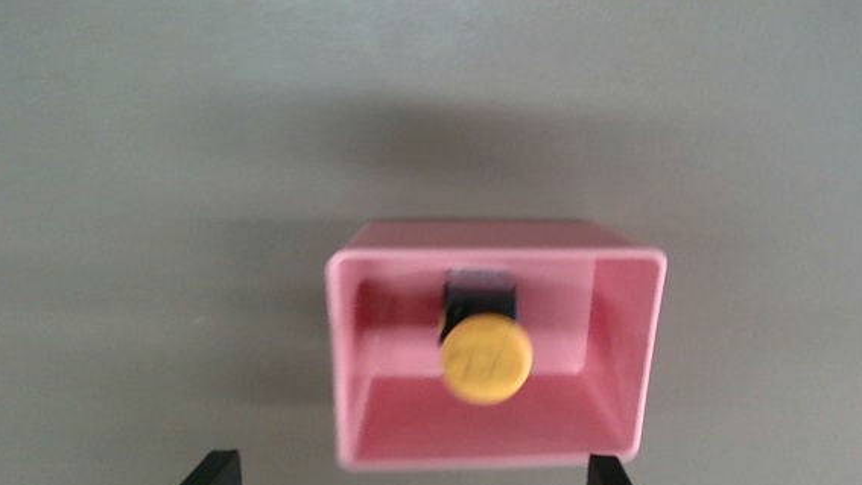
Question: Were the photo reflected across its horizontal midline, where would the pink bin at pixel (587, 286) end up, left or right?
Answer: right

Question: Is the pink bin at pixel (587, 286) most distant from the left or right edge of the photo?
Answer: left

